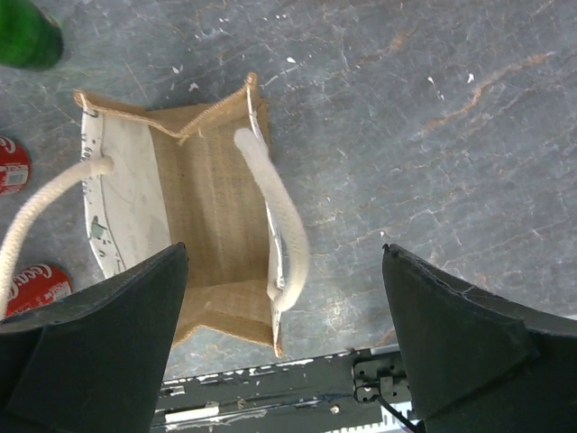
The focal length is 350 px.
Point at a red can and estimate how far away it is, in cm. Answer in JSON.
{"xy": [14, 161], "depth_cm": 36.1}
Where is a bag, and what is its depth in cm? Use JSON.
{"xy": [193, 188], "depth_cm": 40.5}
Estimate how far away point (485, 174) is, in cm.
42.4
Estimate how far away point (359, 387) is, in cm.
45.5
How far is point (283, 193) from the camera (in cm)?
16.3
